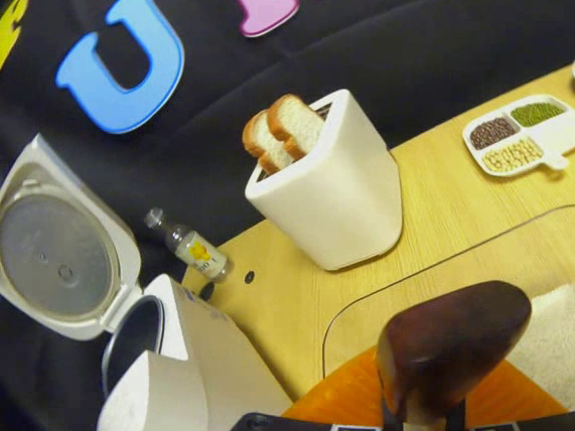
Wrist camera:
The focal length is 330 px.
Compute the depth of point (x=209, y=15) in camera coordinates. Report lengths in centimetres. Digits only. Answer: 48.3
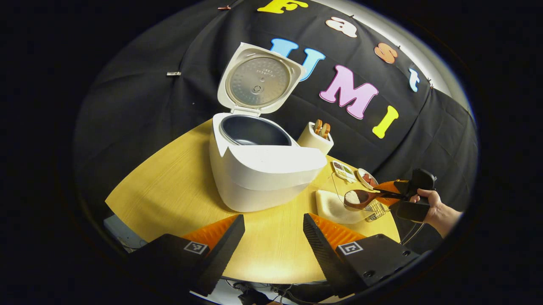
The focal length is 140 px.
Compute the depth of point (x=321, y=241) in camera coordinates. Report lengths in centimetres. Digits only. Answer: 8.3
